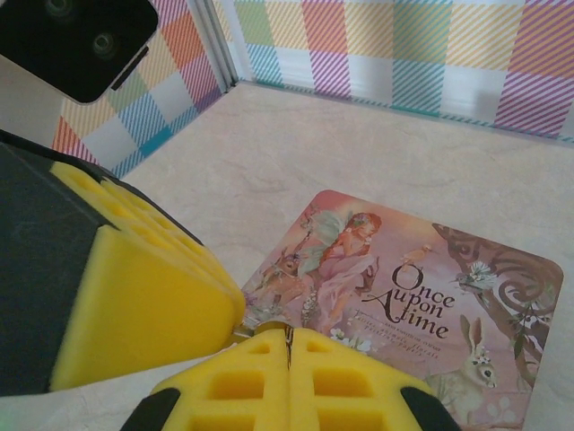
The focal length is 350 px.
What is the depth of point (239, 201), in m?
0.564
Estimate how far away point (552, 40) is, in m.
0.443
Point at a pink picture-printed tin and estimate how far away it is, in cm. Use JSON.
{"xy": [421, 296], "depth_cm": 30.7}
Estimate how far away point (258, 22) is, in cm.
71.9
